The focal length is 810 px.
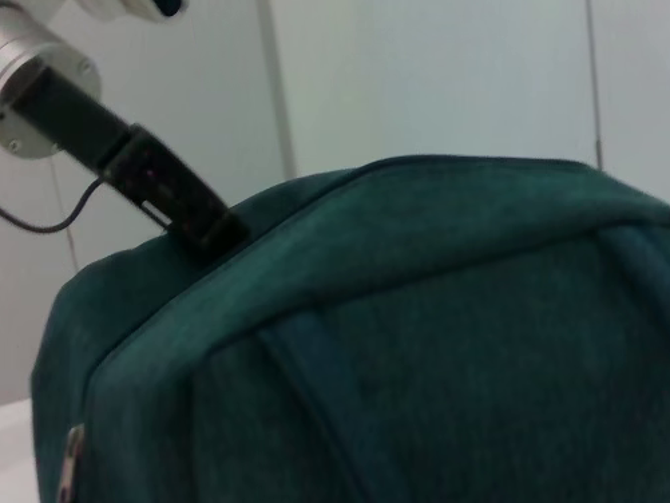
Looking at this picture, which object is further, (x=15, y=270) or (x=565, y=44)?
(x=15, y=270)

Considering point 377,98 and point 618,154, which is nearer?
point 618,154

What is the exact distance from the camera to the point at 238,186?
51.91 inches

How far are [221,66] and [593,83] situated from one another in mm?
843

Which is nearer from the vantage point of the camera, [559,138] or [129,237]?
[559,138]

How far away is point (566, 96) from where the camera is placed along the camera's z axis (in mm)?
544

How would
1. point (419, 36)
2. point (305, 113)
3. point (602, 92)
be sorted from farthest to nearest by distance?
point (305, 113) → point (419, 36) → point (602, 92)

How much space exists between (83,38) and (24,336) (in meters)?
0.478

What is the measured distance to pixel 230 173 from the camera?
4.301 ft

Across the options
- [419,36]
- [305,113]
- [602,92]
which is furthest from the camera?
[305,113]

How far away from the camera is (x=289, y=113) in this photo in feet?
3.890

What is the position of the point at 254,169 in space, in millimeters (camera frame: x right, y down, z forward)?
(-130, -133, 1315)

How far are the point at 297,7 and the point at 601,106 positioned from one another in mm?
605

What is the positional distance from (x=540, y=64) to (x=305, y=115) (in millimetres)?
584

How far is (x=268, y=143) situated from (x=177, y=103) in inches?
6.00

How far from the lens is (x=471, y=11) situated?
2.092 ft

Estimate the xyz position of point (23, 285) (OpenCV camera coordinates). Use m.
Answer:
(-0.486, 0.053, 1.301)

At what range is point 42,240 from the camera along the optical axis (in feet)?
4.226

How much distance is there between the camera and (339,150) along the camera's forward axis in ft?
3.364

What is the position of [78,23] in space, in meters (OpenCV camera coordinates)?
(-0.376, -0.335, 1.213)

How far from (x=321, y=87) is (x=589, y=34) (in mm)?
553

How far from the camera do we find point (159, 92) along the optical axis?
126.2 centimetres

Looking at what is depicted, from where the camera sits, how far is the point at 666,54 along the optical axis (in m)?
0.451
